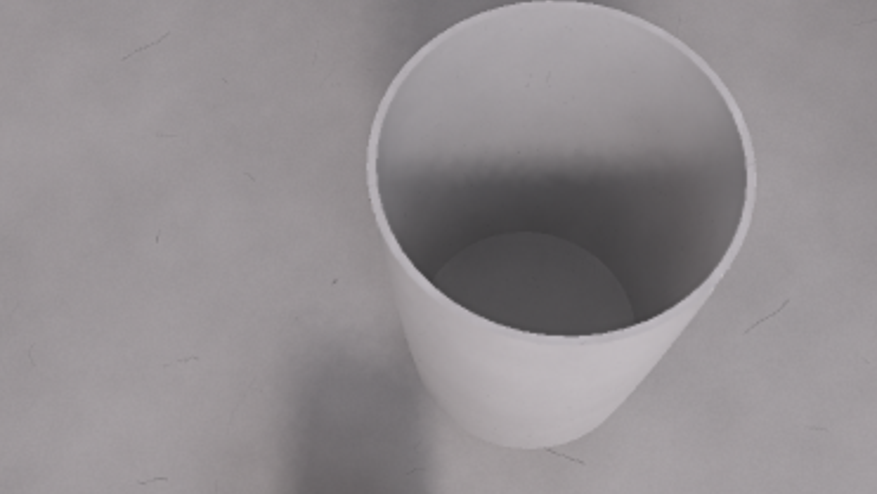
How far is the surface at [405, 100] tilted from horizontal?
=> 87 deg
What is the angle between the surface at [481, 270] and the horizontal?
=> 0 deg
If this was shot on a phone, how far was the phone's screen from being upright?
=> 66 deg
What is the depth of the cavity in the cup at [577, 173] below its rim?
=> 103 mm
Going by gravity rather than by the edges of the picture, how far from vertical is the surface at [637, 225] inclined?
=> 4 deg
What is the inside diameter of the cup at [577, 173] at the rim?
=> 74 mm
